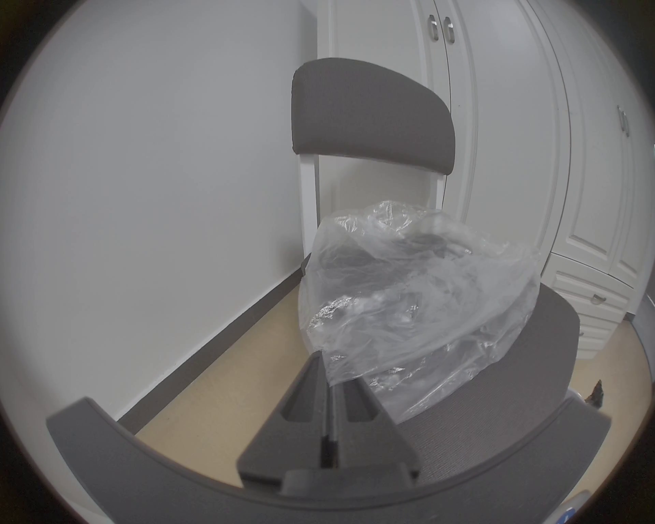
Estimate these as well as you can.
How far is the spot at (x=481, y=178) located from the spot at (x=247, y=139)? Answer in centimeters.
Roughly 73.3 cm in a straight line.
Checking: how far is the spot at (x=374, y=127) from my camera right now? Answer in centimeters.
The camera is 26.0 cm from the spot at (x=374, y=127).
does the spot at (x=481, y=178) sit further than 76 cm away from the lens
Answer yes or no.
No
